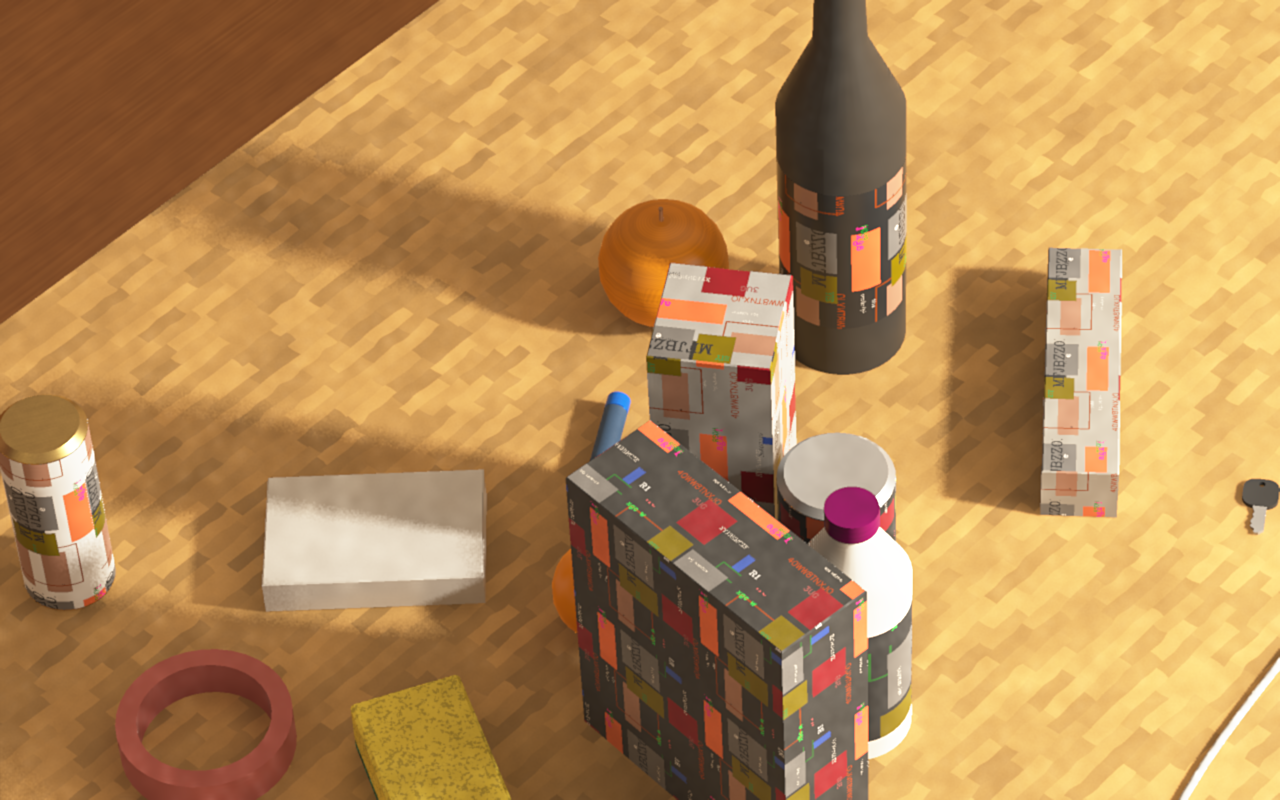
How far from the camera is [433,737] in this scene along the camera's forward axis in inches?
99.28

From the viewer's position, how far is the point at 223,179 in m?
2.884

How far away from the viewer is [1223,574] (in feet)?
8.617

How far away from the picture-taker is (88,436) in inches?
101.00

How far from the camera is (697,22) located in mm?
2966

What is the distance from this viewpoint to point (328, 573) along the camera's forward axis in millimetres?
2622

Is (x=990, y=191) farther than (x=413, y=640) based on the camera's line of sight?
Yes

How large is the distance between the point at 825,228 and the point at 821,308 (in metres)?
0.068

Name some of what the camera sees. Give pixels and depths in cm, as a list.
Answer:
- box (713, 633): 238.2 cm

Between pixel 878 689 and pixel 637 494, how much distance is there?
19.4 centimetres

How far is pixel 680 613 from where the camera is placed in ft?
7.875

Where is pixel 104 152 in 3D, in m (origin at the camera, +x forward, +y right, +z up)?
(3.927, -0.460, 0.213)

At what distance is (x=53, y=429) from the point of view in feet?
8.391

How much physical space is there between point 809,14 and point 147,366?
507 millimetres

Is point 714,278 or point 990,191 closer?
point 714,278

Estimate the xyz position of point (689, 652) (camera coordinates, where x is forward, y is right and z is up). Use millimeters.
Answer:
(2417, 26, -133)

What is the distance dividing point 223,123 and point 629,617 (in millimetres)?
1576

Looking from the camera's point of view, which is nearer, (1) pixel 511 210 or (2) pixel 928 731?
(2) pixel 928 731
